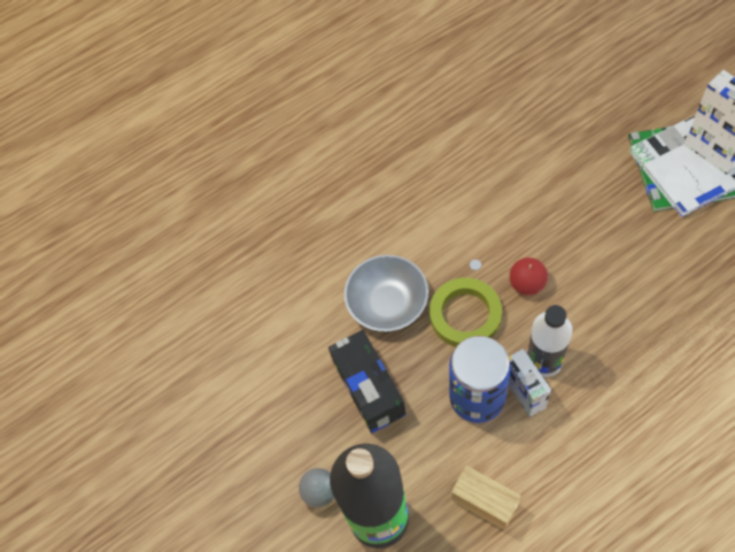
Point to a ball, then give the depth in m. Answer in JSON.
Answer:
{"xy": [316, 488], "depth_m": 1.281}

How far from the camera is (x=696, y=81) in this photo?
5.269 feet

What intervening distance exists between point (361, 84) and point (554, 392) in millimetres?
676

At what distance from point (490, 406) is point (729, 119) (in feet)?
1.913

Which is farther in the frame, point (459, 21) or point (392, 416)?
point (459, 21)

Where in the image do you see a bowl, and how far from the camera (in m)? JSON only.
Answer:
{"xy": [386, 292], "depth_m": 1.466}

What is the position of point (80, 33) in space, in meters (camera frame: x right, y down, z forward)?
(-0.567, -0.478, 1.780)

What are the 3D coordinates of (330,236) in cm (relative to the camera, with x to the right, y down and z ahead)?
(-6.3, -6.7, 152.7)

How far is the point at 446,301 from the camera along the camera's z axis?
1.448 metres

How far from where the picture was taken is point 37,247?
1566 millimetres

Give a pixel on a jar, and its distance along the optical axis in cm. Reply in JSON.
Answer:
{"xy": [478, 378], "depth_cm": 123.4}

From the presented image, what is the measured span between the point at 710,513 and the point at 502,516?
0.300 m

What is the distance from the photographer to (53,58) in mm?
1757

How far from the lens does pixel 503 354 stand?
4.089 ft

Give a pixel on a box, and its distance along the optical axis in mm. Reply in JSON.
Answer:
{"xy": [527, 383], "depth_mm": 1294}

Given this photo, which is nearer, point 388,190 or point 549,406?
point 549,406

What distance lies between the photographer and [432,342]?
1426 mm

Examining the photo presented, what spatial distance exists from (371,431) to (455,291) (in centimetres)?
26.3

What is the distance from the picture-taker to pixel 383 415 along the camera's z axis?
132.2cm

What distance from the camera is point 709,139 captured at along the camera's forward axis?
1.460 meters

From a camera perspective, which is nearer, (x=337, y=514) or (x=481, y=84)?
(x=337, y=514)
